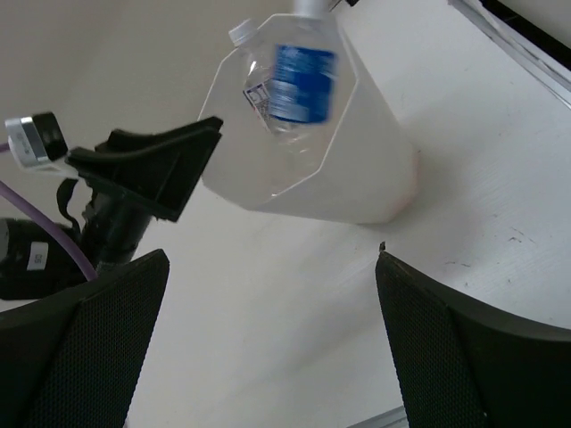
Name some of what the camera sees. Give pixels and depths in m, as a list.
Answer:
- bin (357, 178): 0.373 m

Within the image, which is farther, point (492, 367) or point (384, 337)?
point (384, 337)

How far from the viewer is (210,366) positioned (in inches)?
29.26

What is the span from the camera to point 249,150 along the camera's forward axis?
469 millimetres

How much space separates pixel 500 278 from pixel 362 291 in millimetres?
197

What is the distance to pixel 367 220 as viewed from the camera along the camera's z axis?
0.52 m

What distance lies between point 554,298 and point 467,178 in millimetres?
187

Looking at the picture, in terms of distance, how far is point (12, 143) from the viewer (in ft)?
0.99

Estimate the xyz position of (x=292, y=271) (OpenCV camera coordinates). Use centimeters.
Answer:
(1.2, 9.8, 65.8)

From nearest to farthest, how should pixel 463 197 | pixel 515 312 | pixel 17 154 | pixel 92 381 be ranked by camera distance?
1. pixel 92 381
2. pixel 17 154
3. pixel 515 312
4. pixel 463 197

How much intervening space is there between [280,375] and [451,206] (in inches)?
16.29

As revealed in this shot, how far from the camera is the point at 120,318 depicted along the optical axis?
10.8 cm

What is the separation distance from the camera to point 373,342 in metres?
0.54

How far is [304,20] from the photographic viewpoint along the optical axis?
1.203 feet

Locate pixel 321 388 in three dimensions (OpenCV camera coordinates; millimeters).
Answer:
(60, 283, 581)

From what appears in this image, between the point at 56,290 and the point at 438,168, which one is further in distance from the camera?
the point at 438,168

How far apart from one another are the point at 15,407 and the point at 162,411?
0.88 meters

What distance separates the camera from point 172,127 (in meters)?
0.83
